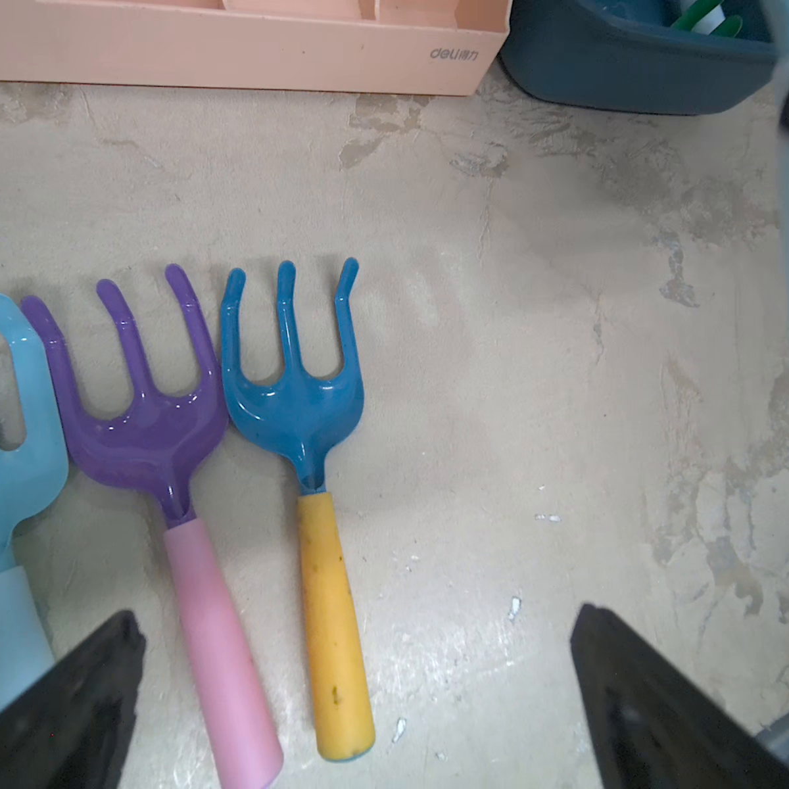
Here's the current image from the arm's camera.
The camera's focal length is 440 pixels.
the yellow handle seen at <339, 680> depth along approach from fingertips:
5.1 centimeters.
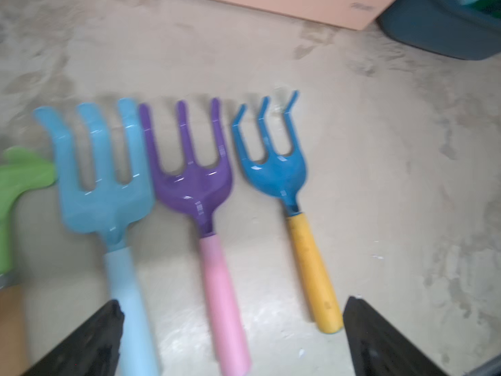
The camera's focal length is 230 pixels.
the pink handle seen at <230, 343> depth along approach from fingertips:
4.0 centimeters.
